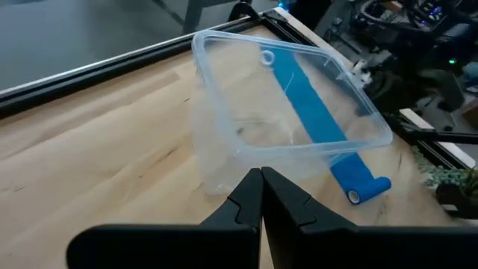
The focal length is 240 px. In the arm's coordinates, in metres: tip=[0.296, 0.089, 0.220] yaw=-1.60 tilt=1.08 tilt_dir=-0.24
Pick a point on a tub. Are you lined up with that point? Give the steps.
Tub: pixel (284, 112)
Spot straight below the gripper: below the image
Gap right in the image ≈ 0.170 m
Gap up in the image ≈ 0.308 m
Image right, in the arm's axes = (cos(yaw), sin(yaw)) = (cos(-1.60), sin(-1.60)) = (-0.029, -1.000)
Image up, in the arm's axes = (-sin(yaw), cos(yaw)) = (1.000, -0.029)
Move = gap right * image right + gap up * image up = 0.170 * (-0.029, -1.000) + 0.308 * (1.000, -0.029) = (0.303, -0.179) m
New position = tip + move = (0.296, 0.089) + (0.303, -0.179) = (0.599, -0.090) m
Distance to move = sqrt(0.303^2 + (-0.179)^2) = 0.352 m
Lined up (within 0.02 m)? 0.352 >= 0.02, so no
